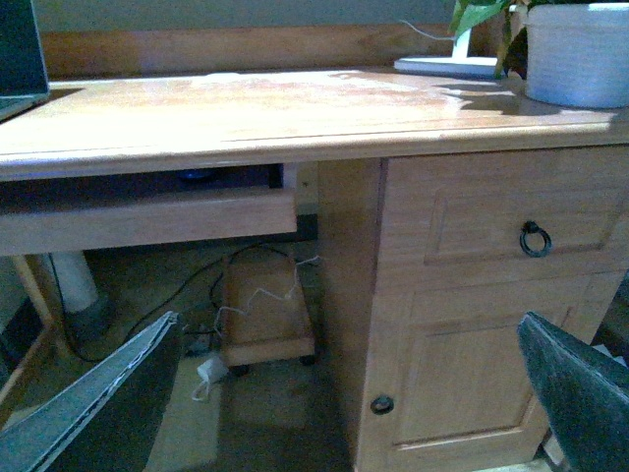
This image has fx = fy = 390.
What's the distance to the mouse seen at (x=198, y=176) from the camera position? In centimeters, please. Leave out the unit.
42
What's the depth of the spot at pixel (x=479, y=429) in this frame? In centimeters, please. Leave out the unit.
77
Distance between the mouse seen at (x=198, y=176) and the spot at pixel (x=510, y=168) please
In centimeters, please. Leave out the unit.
36
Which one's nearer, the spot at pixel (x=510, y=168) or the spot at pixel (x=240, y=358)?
spot at pixel (x=510, y=168)
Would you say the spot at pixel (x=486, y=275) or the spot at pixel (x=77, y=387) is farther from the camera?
spot at pixel (x=486, y=275)
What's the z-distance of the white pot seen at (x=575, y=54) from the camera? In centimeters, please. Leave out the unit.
47
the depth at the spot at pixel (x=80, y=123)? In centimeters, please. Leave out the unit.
47
